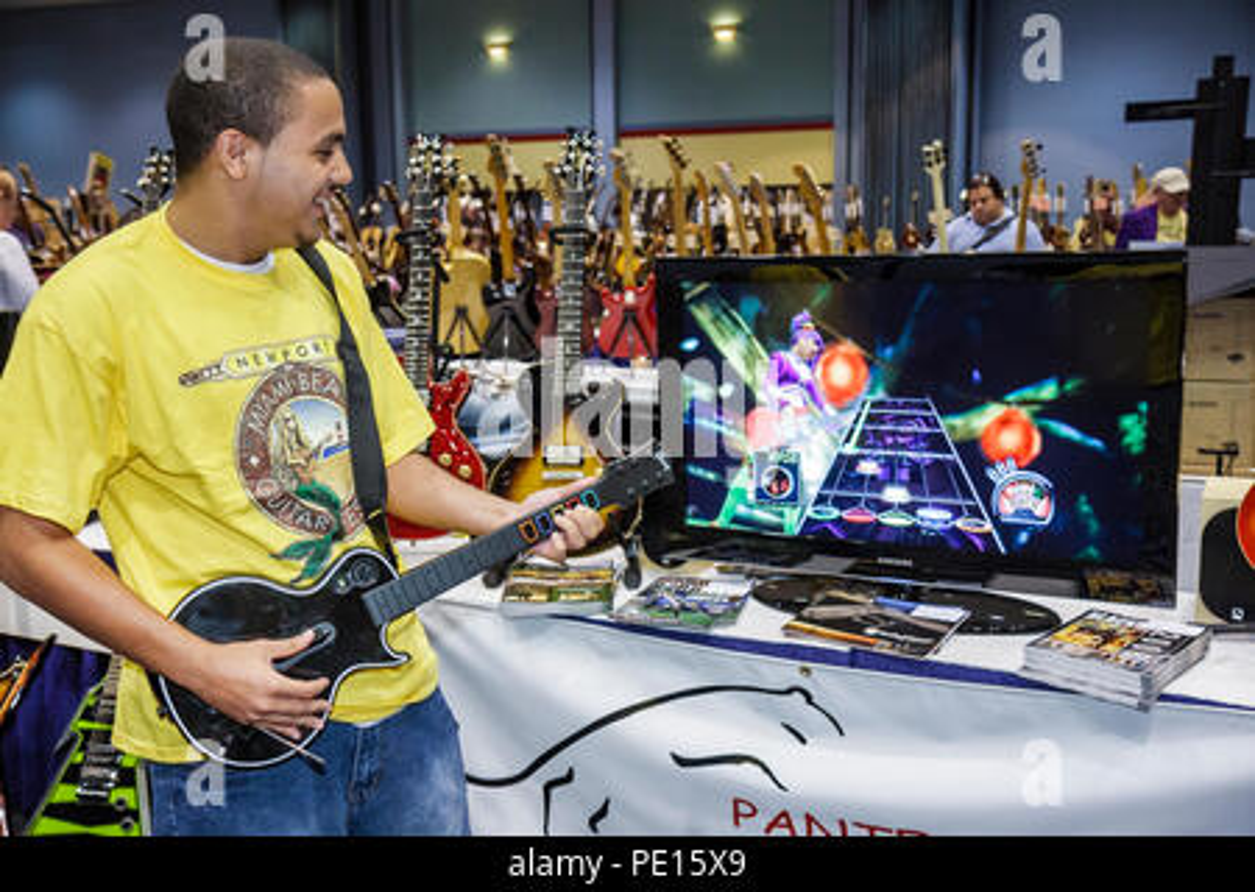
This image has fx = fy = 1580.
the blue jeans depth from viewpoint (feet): 7.0
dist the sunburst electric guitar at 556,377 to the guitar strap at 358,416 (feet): 3.2
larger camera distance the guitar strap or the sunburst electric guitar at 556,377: sunburst electric guitar
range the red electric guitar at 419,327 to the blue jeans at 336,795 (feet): 4.9
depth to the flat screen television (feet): 8.1
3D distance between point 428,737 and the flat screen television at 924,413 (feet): 3.0
